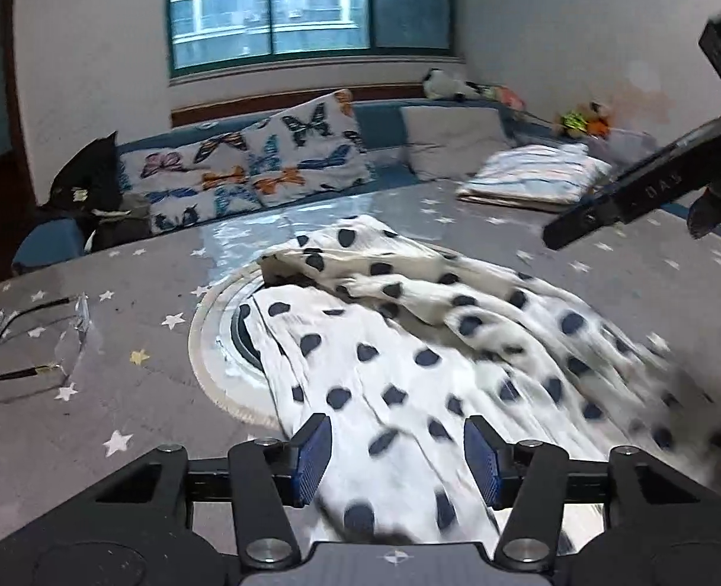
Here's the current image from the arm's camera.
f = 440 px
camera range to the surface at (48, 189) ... 175.8 centimeters
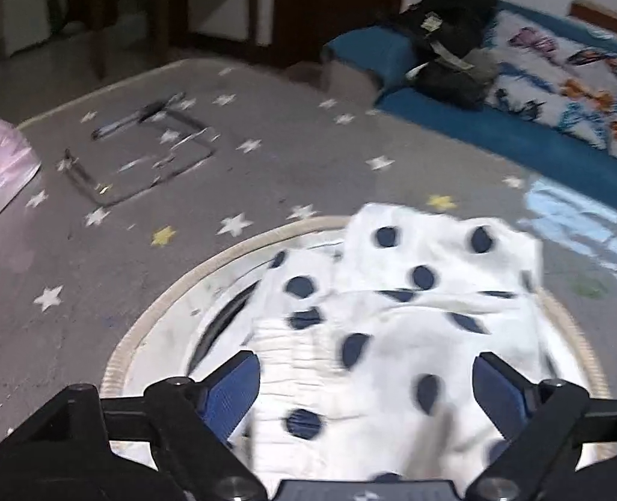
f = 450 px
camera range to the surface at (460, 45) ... 140.2 centimeters
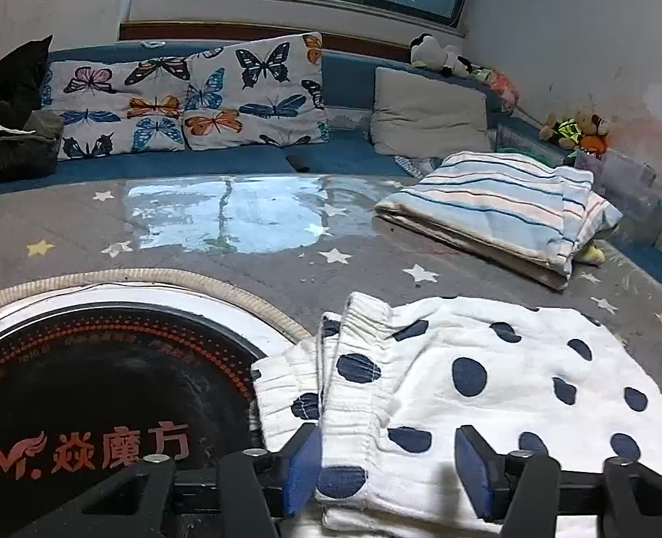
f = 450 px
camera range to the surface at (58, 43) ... 151.2 centimeters
